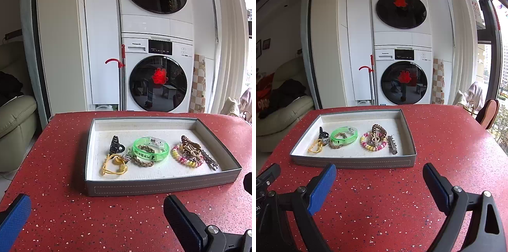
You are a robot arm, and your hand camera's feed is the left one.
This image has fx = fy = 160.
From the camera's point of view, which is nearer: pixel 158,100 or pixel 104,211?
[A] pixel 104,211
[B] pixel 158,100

[A]

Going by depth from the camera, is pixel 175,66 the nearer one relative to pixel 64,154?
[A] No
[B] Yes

[A]

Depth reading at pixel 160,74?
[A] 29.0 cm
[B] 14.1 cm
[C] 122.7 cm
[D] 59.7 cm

[C]

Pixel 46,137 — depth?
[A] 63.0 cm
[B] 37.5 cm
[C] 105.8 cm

[B]

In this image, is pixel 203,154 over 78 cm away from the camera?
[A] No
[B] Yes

[A]

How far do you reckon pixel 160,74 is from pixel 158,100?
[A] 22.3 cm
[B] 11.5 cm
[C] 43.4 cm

[A]

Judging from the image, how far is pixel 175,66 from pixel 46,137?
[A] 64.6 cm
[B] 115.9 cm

[B]

